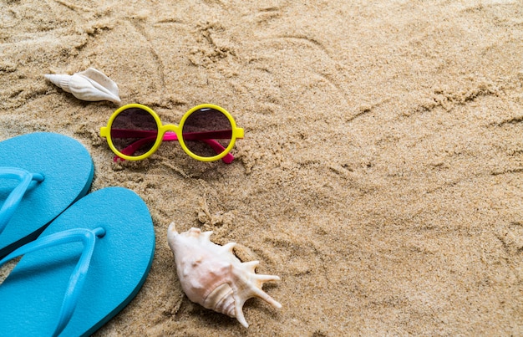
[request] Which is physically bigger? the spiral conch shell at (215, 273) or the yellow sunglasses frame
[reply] yellow sunglasses frame
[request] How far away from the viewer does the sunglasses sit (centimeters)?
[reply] 48.3
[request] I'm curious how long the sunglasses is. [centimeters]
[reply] 12.9
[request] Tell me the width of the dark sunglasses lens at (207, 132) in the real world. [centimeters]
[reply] 4.5
